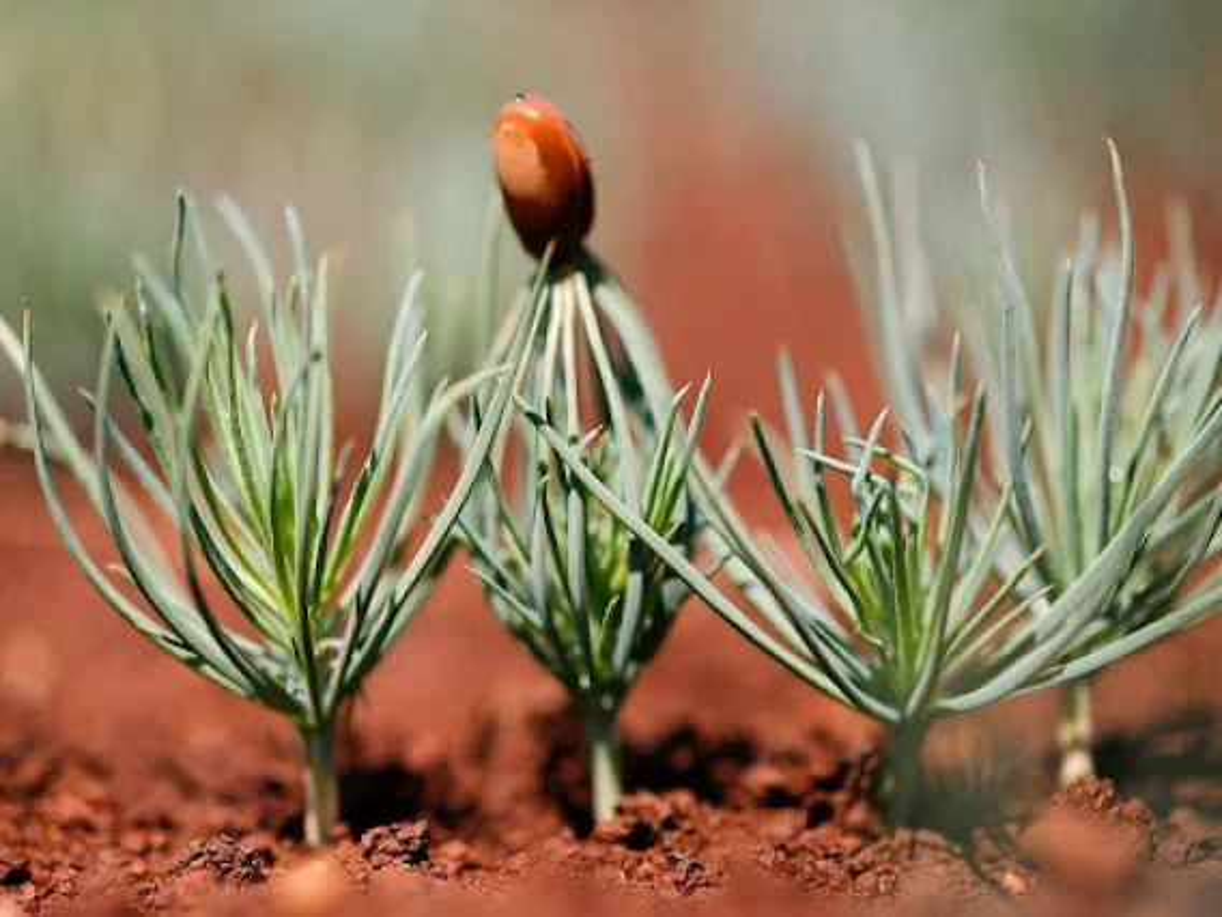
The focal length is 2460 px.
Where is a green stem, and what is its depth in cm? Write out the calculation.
Position in the image: (321, 784)
Edges: (319, 726), (321, 844)
Span in pixels = √((321 - 319)² + (844 - 726)²) = 118 px
Physical span ≈ 1.0 cm
Distance from the camera = focal length · physical span / span in pixels = 2460 · 1.0 / 118 = 20.8 cm
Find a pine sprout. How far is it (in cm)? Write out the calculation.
Position in the image: (569, 532)
Edges: (586, 257), (594, 816)
Span in pixels = √((594 - 586)² + (816 - 257)²) = 559 px
Physical span ≈ 4.8 cm
Distance from the camera = focal length · physical span / span in pixels = 2460 · 4.8 / 559 = 21.1 cm
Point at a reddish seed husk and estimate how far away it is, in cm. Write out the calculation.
Position in the image: (543, 175)
Edges: (521, 95), (564, 257)
Span in pixels = √((564 - 521)² + (257 - 95)²) = 168 px
Physical span ≈ 1.4 cm
Distance from the camera = focal length · physical span / span in pixels = 2460 · 1.4 / 168 = 20.5 cm
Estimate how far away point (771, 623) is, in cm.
20.9
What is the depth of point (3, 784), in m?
0.238
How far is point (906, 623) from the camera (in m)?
0.201
